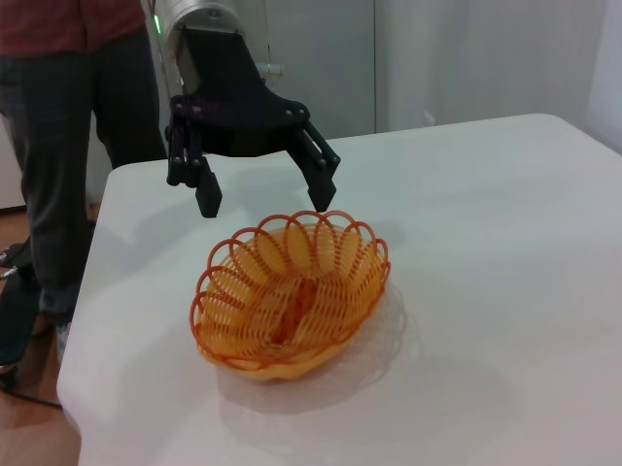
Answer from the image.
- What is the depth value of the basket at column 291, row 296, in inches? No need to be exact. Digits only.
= 19
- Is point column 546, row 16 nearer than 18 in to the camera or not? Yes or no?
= no
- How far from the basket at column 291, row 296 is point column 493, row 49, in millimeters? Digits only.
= 736
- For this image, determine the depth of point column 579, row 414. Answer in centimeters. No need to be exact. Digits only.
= 39
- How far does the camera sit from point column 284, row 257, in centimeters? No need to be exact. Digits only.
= 51
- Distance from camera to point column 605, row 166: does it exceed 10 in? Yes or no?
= yes
